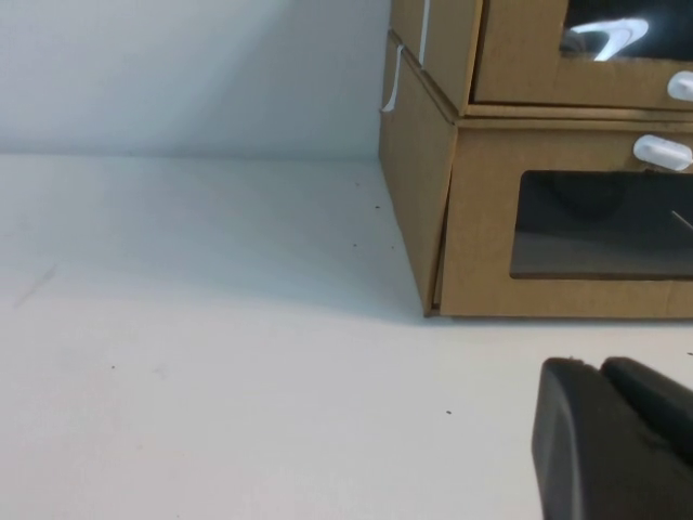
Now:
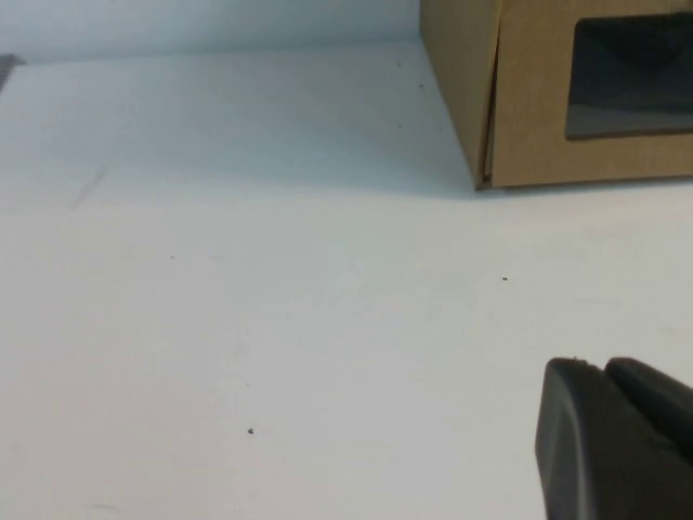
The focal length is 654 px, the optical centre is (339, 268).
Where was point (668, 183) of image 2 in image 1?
[605, 325]
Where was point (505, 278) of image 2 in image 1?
[448, 412]
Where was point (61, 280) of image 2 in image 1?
out of view
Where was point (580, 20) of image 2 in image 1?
[527, 171]
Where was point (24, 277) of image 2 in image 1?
out of view
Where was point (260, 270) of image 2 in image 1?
[204, 386]
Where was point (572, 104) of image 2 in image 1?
[516, 246]
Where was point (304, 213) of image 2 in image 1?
[255, 328]
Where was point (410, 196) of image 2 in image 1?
[361, 318]
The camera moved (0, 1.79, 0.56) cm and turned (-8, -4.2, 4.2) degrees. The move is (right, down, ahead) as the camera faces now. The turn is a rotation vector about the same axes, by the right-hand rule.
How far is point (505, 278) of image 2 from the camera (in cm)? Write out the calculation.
In image 1: (448, 412)
Lens distortion: small
Corrected for the turn = (448, 412) rotated by (8, 4.2, -4.2) degrees = (502, 310)
Disparity in y = 310 − 278 = 32 px
Pixels from centre = 310 − 268 = 42 px
Depth = (focal length × move down − pixels from centre × move ahead) ÷ disparity = (654 × 1.79 − 42 × 0.56) ÷ 32 = (1170.66 − 23.52) ÷ 32 = 1147.14 ÷ 32 = 35.8 cm
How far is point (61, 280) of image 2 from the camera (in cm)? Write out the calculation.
In image 1: out of view, so can't triangulate
Depth by eye ≈ 38.7 cm
